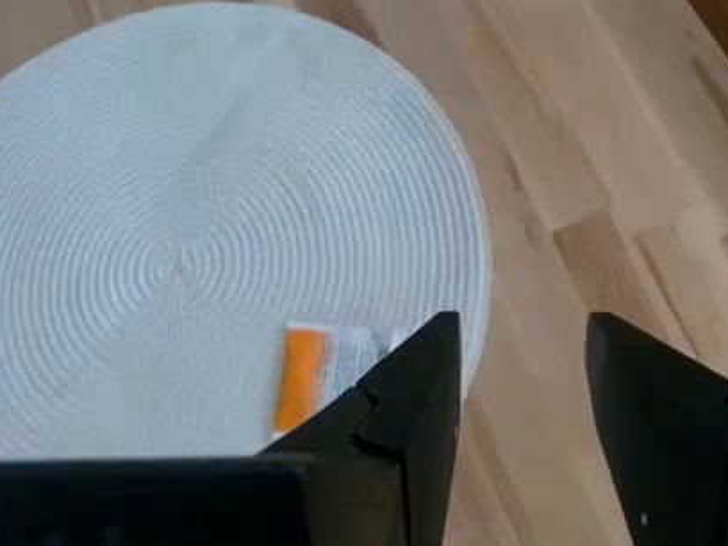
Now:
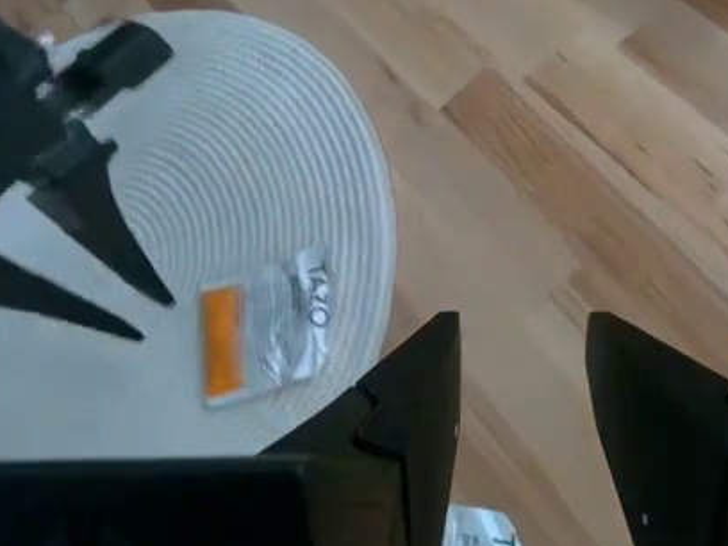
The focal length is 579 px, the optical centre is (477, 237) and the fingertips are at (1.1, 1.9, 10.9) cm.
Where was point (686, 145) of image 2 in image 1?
out of view
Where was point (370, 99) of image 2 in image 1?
[490, 193]
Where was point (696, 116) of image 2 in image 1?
out of view
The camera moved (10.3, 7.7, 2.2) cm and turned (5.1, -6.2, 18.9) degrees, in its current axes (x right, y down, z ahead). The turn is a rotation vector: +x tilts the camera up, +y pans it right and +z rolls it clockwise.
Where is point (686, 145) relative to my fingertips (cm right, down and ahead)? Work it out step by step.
In image 1: out of view, so can't triangulate
Depth ≈ 27.7 cm
Right of the camera = (x − centre x) × depth / focal length = (686 − 477) × 27.7 / 579 = 10.0 cm
Down from the camera = (y − centre y) × depth / focal length = (145 − 237) × 27.7 / 579 = -4.4 cm
From the fingertips = (right, down, depth) − fingertips = (10.0, -4.4, 27.7) − (1.1, 1.9, 10.9) = (8.9, -6.3, 16.8) cm
Would closing now pinch that exact spot? no
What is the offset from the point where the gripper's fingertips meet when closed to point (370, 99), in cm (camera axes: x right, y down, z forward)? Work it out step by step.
In image 1: (490, 193)
Lens distortion: small
With the camera's turn undone = (490, 193) rotated by (-5.1, 6.2, -18.9) degrees = (545, 231)
Shift in x = 545 − 370 = 175 px
Pixels from centre = 545 − 477 = 68 px
Depth = (focal length × move right − pixels from centre × move ahead) / shift = (579 × 10.3 − 68 × 2.2) / 175 = (5963.7 − 149.6) / 175 = 5814.1 / 175 = 33.2 cm
Right of the camera = (x − centre x) × depth / focal length = (370 − 477) × 33.2 / 579 = -6.1 cm
Down from the camera = (y − centre y) × depth / focal length = (99 − 237) × 33.2 / 579 = -7.9 cm
From the fingertips = (right, down, depth) − fingertips = (-6.1, -7.9, 33.2) − (1.1, 1.9, 10.9) = (-7.2, -9.8, 22.3) cm
Would closing now pinch that exact spot? no
